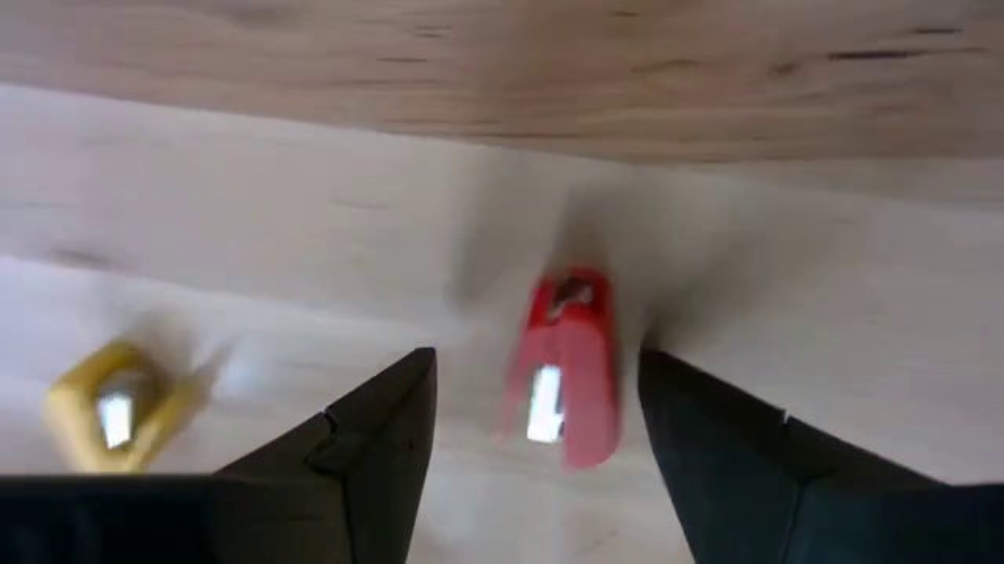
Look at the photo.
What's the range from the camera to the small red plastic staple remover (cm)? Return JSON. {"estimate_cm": 9.4}
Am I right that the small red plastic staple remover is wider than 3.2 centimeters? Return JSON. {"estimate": false}
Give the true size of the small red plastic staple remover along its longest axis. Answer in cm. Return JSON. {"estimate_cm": 3.5}
